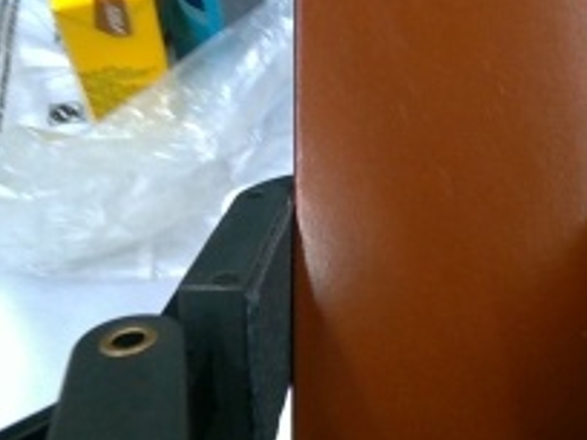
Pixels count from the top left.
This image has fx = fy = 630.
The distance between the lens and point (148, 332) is 3 in.
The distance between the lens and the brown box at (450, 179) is 3 in.
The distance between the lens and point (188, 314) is 3 in.
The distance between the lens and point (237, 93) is 10 in.
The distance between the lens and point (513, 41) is 3 in.
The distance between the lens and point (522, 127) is 3 in.
